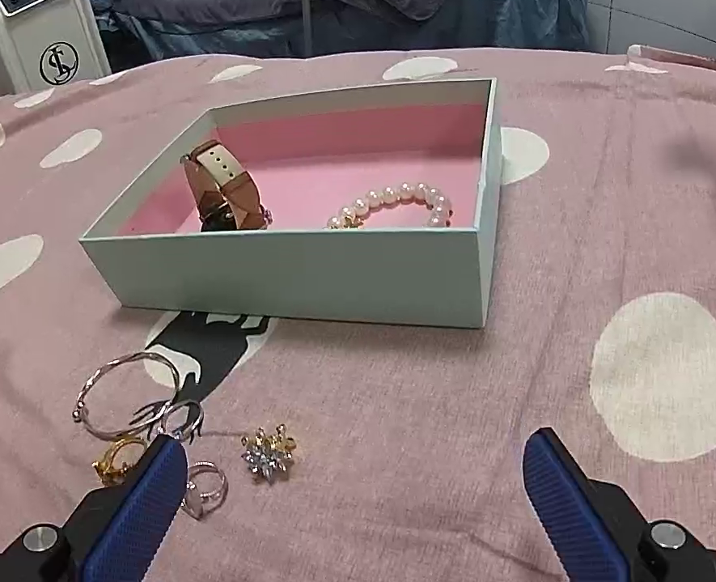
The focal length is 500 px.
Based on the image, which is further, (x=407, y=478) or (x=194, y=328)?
(x=194, y=328)

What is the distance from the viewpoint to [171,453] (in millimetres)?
104

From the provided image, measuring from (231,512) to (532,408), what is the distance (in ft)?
0.358

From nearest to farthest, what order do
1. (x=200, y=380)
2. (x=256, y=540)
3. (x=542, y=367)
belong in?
(x=256, y=540) < (x=542, y=367) < (x=200, y=380)

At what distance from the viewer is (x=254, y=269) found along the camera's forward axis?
0.676 ft

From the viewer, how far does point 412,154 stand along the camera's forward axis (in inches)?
12.12

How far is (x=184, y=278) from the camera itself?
0.224 m

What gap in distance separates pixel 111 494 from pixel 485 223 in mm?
153

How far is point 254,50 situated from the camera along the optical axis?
1.096 metres

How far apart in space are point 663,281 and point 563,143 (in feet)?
0.438

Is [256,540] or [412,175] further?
[412,175]

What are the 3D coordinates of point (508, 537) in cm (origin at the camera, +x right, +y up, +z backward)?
(4.5, -7.2, -12.9)

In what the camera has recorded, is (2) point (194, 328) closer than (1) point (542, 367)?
No

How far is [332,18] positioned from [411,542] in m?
0.930

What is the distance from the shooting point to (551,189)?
254 millimetres

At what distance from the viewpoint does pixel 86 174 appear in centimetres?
37.9

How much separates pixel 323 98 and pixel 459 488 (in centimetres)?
24.6

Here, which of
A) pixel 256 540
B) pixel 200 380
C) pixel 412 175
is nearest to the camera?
pixel 256 540

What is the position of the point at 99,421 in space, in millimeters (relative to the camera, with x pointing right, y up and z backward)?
(-116, -58, -196)

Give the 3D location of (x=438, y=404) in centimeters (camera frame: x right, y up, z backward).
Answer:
(2.8, -4.0, -17.2)

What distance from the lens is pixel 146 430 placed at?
189 mm

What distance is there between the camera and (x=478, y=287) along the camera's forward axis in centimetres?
17.9

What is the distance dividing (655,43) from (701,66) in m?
0.898
